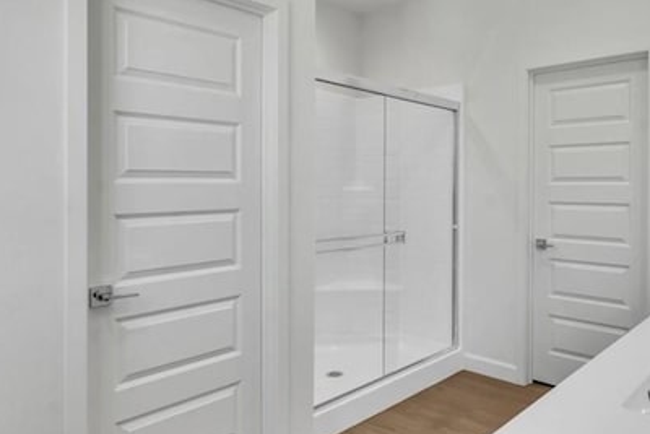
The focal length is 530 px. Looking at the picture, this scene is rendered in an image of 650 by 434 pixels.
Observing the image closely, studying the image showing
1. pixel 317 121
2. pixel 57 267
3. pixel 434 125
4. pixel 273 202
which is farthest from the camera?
pixel 434 125

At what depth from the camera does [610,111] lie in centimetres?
294

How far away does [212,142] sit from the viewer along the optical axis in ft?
7.09

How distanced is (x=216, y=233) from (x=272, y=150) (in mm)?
414

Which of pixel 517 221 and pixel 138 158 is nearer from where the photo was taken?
pixel 138 158

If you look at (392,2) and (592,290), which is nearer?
(592,290)

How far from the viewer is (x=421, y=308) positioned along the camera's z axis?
3.65m

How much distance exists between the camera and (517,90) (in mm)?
3276

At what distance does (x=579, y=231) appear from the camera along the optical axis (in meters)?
3.11

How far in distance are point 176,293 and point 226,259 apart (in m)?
0.24

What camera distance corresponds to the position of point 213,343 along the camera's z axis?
7.31ft

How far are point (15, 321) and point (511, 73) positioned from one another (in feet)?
9.68

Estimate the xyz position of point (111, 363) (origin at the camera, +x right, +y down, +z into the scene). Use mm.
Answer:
(-727, 502, 1975)

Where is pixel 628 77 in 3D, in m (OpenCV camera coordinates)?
(1.78, -0.82, 2.85)

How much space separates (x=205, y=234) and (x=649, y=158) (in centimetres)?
237

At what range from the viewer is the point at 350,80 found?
9.13 ft

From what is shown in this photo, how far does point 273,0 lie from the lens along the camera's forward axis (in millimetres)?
2239

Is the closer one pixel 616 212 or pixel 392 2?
pixel 616 212

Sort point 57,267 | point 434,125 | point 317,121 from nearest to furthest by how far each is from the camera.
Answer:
point 57,267 → point 317,121 → point 434,125

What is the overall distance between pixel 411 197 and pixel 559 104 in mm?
1133

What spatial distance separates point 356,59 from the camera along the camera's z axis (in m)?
4.27

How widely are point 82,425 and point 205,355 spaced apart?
49cm

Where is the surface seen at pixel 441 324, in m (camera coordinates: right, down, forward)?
(0.83, 0.75, 3.69)
